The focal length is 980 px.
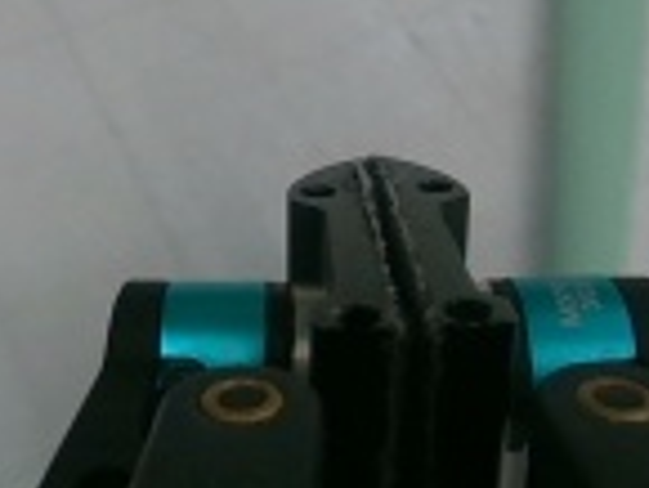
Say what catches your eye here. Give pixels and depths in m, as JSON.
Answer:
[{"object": "handle", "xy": [606, 11], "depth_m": 0.155}]

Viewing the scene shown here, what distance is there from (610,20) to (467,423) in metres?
0.096

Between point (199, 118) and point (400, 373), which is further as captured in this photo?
point (199, 118)

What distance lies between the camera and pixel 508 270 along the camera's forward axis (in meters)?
0.131

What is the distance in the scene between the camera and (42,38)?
142 millimetres

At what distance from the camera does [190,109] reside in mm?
138

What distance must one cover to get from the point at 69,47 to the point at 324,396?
8.4 centimetres

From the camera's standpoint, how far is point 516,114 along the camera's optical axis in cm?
14.3

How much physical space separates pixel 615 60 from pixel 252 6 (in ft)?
0.183

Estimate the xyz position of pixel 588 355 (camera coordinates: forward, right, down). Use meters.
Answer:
(0.082, 0.022, 0.009)

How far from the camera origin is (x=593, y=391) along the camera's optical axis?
7.4 cm

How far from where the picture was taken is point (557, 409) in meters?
0.072

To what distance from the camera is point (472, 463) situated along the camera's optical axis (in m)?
0.079

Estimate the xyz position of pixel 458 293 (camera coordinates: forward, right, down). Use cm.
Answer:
(8.0, 1.1, 0.4)

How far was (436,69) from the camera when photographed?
14.6 cm

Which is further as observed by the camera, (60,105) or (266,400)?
(60,105)
